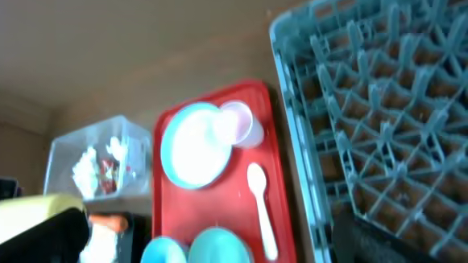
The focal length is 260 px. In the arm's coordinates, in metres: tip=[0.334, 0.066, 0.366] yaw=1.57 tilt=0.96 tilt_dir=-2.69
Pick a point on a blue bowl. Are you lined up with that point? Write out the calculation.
Blue bowl: pixel (220, 253)
Spot straight below the gripper: (340, 232)
Offset right in the image ≈ -0.203 m
Offset up in the image ≈ -0.034 m
Image right, in the arm's axes = (cos(yaw), sin(yaw)) = (cos(1.57), sin(1.57)) = (0.001, 1.000)
Image up, in the arm's axes = (-sin(yaw), cos(yaw)) = (-1.000, 0.001)
Move = offset right × image right + offset up × image up = -0.203 × (0.001, 1.000) + (-0.034) × (-1.000, 0.001) = (0.034, -0.203) m
New position = tip + move = (0.334, 0.066) + (0.034, -0.203) = (0.368, -0.137) m
Length of the move = √(0.034² + (-0.203)²) = 0.206 m
Lined up (within 0.02 m)? 0.206 ≥ 0.02, so no
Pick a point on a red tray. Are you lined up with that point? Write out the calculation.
Red tray: pixel (220, 205)
Spot straight below the gripper: (340, 232)
Offset right in the image ≈ -0.204 m
Offset up in the image ≈ 0.050 m
Image right, in the arm's axes = (cos(yaw), sin(yaw)) = (cos(1.57), sin(1.57)) = (0.001, 1.000)
Image up, in the arm's axes = (-sin(yaw), cos(yaw)) = (-1.000, 0.001)
Move = offset right × image right + offset up × image up = -0.204 × (0.001, 1.000) + 0.050 × (-1.000, 0.001) = (-0.050, -0.204) m
New position = tip + move = (0.334, 0.066) + (-0.050, -0.204) = (0.284, -0.138) m
Length of the move = √((-0.050)² + (-0.204)²) = 0.210 m
Lined up (within 0.02 m)? 0.210 ≥ 0.02, so no
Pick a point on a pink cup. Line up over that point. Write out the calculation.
Pink cup: pixel (238, 126)
Spot straight below the gripper: (340, 232)
Offset right in the image ≈ -0.120 m
Offset up in the image ≈ 0.166 m
Image right, in the arm's axes = (cos(yaw), sin(yaw)) = (cos(1.57), sin(1.57)) = (0.001, 1.000)
Image up, in the arm's axes = (-sin(yaw), cos(yaw)) = (-1.000, 0.001)
Move = offset right × image right + offset up × image up = -0.120 × (0.001, 1.000) + 0.166 × (-1.000, 0.001) = (-0.166, -0.120) m
New position = tip + move = (0.334, 0.066) + (-0.166, -0.120) = (0.168, -0.054) m
Length of the move = √((-0.166)² + (-0.120)²) = 0.205 m
Lined up before the move (within 0.02 m)? 0.205 ≥ 0.02, so no
